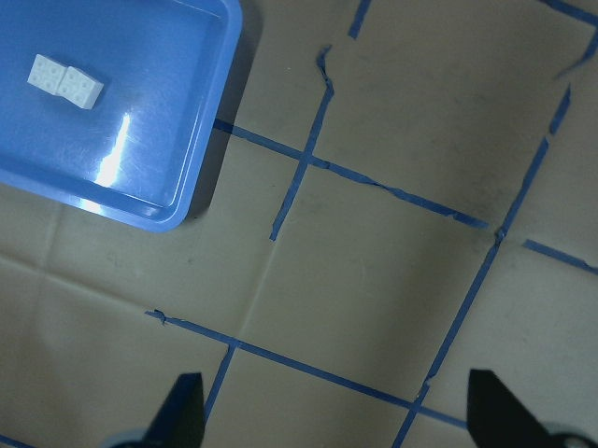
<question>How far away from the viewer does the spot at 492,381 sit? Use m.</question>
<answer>0.133 meters</answer>
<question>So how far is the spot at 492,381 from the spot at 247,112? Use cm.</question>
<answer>40.0 centimeters</answer>
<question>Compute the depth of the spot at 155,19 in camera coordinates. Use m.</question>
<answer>0.460 meters</answer>
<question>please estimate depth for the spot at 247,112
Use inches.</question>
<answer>18.7 inches</answer>
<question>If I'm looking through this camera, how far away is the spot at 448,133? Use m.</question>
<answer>0.471 meters</answer>
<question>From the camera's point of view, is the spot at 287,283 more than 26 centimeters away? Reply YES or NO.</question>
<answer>YES</answer>
